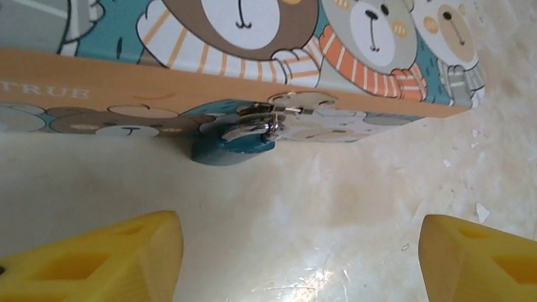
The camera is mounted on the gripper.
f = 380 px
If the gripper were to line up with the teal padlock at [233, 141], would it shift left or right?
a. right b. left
b. left
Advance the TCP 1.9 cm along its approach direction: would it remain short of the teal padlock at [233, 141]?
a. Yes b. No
a. Yes
